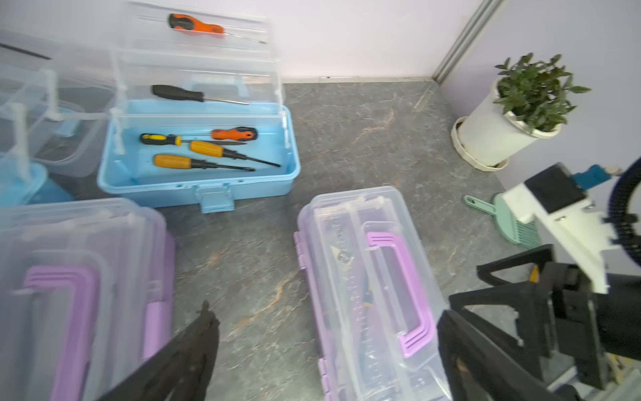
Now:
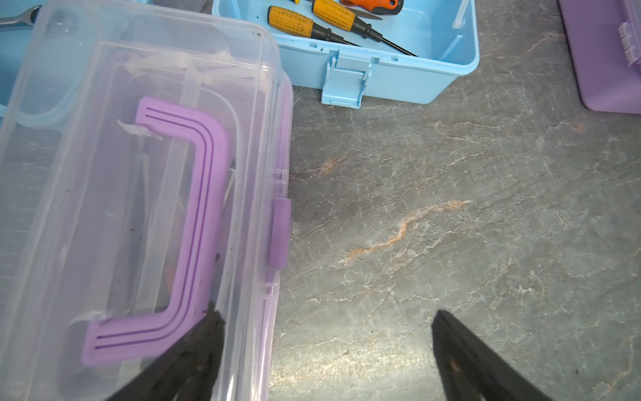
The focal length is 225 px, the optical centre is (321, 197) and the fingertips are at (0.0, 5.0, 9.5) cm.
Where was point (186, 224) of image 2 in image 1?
[61, 348]
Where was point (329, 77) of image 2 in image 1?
[201, 198]
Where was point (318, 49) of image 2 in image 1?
[183, 187]
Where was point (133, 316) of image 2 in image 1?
out of view
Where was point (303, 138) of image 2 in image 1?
[191, 243]
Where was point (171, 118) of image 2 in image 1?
[52, 276]
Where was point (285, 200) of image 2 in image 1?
[157, 304]
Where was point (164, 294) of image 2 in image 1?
out of view
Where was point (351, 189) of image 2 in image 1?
[234, 272]
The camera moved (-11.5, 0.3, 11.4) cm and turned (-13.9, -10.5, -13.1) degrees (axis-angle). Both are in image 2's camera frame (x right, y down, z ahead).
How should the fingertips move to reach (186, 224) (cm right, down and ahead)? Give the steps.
Same point in image 1: (61, 348)
Lens distortion: small
Without the rotation = (61, 348) rotated by (13.9, 10.5, 13.1) degrees = (142, 220)
Parallax in x = 142 - 186 = -44 px
Pixels from centre = 142 - 321 = -179 px
Depth = (focal length * move right - pixels from centre * move ahead) / parallax = (225 * (-11.5) - (-179) * 11.4) / (-44) = (-2587.5 - (-2040.6)) / (-44) = -546.9 / (-44) = 12.4 cm
Right of the camera = (x - centre x) * depth / focal length = (186 - 321) * 12.4 / 225 = -7.4 cm
Down from the camera = (y - centre y) * depth / focal length = (224 - 197) * 12.4 / 225 = 1.5 cm
From the fingertips = (right, down, depth) - fingertips = (-7.4, 1.5, 12.4) - (0.0, 5.0, 9.5) = (-7.4, -3.5, 2.9) cm
Between the fingers? no
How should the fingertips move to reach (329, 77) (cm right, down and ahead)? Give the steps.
Same point in image 1: (201, 198)
Lens distortion: small
Without the rotation = (201, 198) rotated by (13.9, 10.5, 13.1) degrees = (255, 123)
Parallax in x = 255 - 329 = -74 px
Pixels from centre = 255 - 321 = -66 px
Depth = (focal length * move right - pixels from centre * move ahead) / parallax = (225 * (-11.5) - (-66) * 11.4) / (-74) = (-2587.5 - (-752.4)) / (-74) = -1835.1 / (-74) = 24.8 cm
Right of the camera: about 0.8 cm
Down from the camera: about -12.4 cm
From the fingertips = (right, down, depth) - fingertips = (0.8, -12.4, 24.8) - (0.0, 5.0, 9.5) = (0.8, -17.4, 15.3) cm
Between the fingers? no
